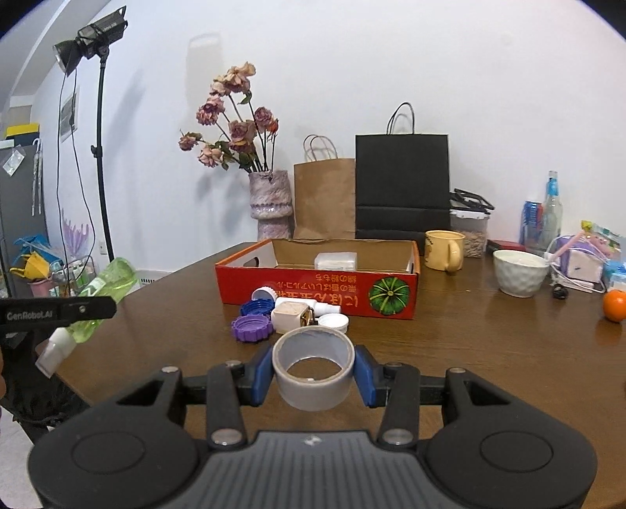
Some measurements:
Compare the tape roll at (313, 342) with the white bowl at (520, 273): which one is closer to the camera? The tape roll
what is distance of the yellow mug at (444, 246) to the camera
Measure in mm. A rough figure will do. 588 mm
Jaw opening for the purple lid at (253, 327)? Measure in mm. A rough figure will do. 56 mm
